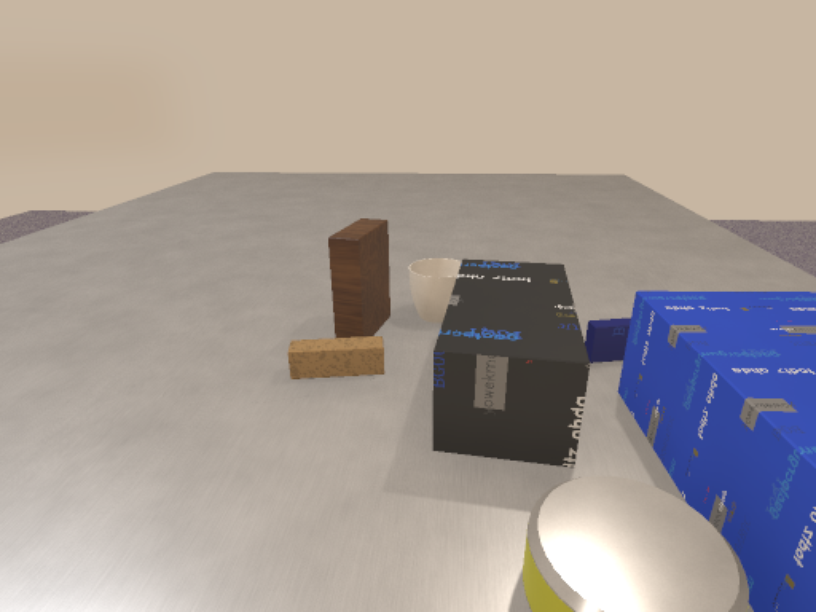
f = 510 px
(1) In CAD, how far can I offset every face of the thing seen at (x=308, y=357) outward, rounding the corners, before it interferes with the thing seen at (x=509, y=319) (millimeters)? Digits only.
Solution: 51
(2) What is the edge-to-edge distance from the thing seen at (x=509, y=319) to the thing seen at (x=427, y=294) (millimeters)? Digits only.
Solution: 16
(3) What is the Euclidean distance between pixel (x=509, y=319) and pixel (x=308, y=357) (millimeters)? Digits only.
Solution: 160
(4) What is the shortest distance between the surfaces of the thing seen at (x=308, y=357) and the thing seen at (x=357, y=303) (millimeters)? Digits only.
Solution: 28
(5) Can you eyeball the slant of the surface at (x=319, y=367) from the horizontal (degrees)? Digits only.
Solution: 90
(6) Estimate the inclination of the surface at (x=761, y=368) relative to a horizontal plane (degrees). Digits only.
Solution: 0
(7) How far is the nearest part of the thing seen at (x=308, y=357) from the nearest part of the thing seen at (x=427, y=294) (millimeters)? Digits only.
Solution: 80
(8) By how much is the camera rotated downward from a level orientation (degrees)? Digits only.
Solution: 23
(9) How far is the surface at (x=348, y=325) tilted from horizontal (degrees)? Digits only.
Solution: 90
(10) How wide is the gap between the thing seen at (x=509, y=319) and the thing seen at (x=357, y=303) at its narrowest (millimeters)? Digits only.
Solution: 74
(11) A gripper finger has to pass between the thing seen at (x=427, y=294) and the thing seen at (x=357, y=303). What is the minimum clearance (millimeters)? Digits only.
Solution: 19
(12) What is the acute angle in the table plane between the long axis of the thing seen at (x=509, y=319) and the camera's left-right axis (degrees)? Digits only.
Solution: 79
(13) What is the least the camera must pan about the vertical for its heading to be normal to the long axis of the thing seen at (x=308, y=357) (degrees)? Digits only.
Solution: 5
